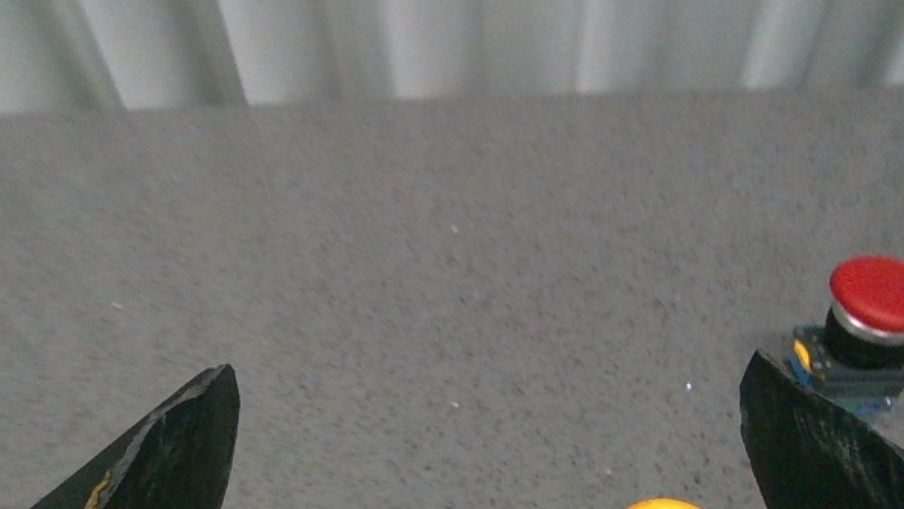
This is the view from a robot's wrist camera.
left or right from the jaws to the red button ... Right
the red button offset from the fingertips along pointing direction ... 11.6 cm
